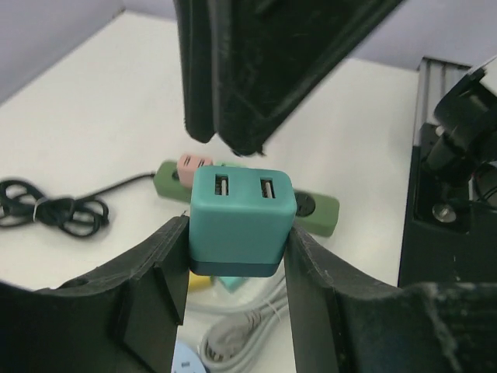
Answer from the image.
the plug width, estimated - 3.8 centimetres.
